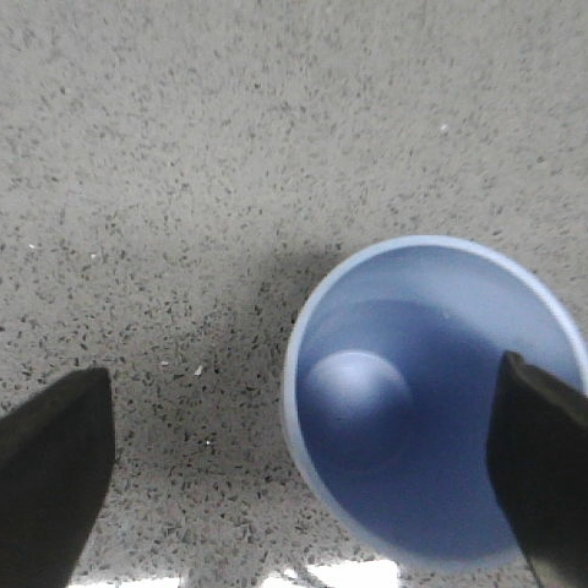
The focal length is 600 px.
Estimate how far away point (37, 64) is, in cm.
27.3
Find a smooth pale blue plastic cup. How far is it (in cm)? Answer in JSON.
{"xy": [401, 337], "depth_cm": 23.0}
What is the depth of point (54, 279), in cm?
24.5
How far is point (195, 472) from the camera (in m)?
0.231
